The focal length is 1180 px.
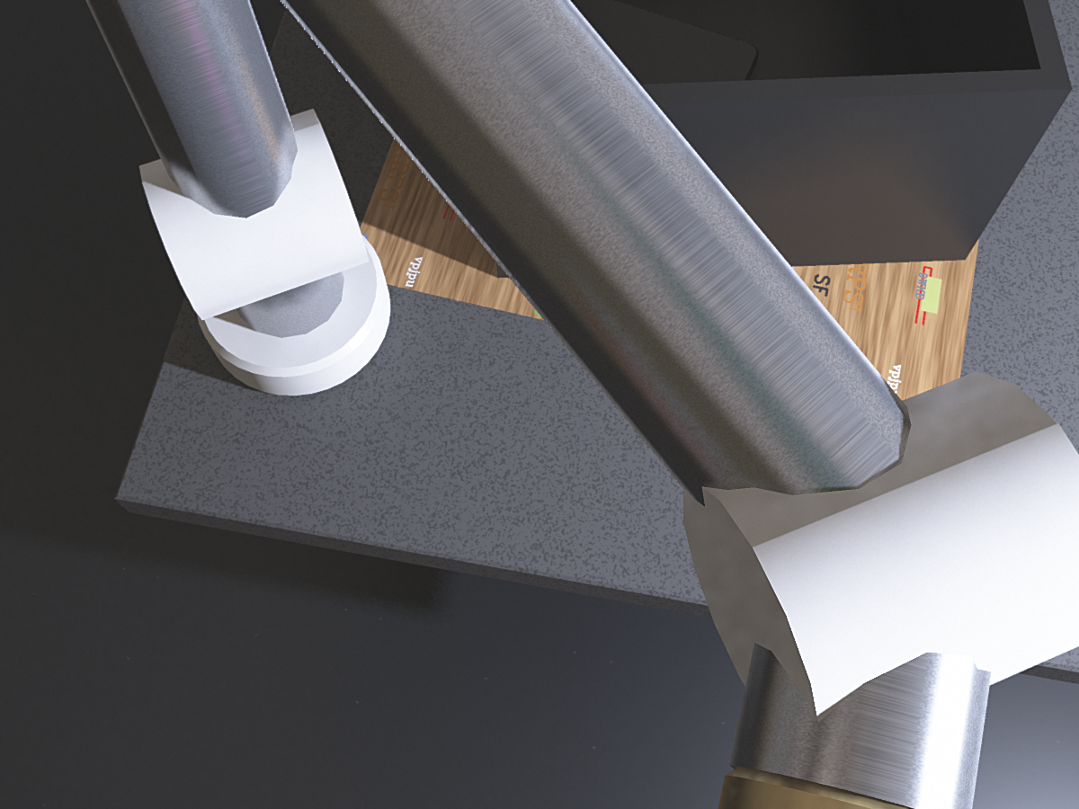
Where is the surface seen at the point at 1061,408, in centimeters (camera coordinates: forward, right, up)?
(71.2, 31.6, -0.2)

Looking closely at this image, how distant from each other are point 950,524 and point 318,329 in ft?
1.510

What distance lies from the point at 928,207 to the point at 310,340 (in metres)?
0.374

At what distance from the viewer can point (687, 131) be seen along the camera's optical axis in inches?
24.34

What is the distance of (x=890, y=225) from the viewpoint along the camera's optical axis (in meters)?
0.711

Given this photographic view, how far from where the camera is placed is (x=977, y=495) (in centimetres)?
31.9

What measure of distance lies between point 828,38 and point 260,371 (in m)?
0.456

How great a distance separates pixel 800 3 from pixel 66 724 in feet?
3.306

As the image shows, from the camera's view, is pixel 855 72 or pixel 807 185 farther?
pixel 855 72

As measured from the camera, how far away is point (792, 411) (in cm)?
32.3

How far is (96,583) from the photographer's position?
129.8cm

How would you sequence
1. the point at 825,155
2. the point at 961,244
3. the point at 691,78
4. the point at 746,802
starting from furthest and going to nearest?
the point at 691,78, the point at 961,244, the point at 825,155, the point at 746,802

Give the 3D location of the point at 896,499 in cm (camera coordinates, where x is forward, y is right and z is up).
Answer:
(31.9, 9.7, -2.6)

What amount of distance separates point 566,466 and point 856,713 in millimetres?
398

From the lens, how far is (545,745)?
4.011 ft

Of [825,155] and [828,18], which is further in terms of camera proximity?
[828,18]

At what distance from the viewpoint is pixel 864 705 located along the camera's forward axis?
0.311m

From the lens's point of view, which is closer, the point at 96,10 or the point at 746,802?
the point at 746,802

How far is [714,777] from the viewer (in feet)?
3.962

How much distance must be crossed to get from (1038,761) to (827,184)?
0.811 metres

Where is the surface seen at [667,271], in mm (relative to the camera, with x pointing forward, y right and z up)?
(324, 35, 37)

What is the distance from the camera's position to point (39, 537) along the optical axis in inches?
51.96

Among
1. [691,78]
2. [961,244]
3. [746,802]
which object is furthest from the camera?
[691,78]
